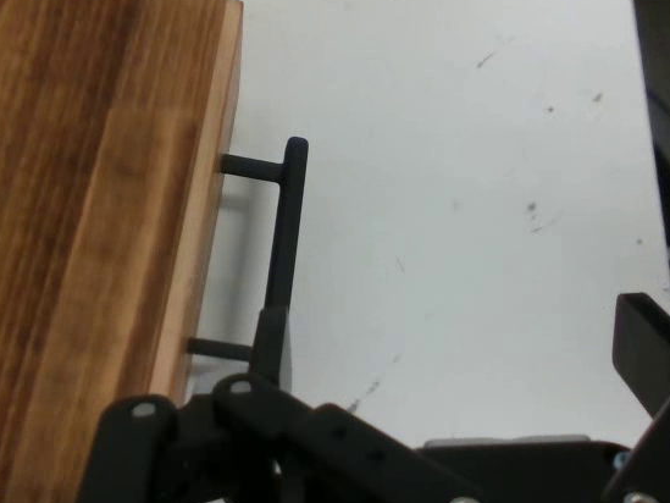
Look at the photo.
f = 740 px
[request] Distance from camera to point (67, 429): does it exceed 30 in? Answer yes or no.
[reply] no
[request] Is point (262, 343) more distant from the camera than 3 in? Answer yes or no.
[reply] yes
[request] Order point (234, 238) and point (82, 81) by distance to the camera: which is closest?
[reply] Point (82, 81) sits closer.
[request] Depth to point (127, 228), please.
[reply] Approximately 14.5 in.
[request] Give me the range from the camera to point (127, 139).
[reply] Somewhere near 15.1 in.
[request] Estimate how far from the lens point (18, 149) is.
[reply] The camera is 14.6 in from point (18, 149).
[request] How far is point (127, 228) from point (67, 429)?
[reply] I'd say 3.9 in.
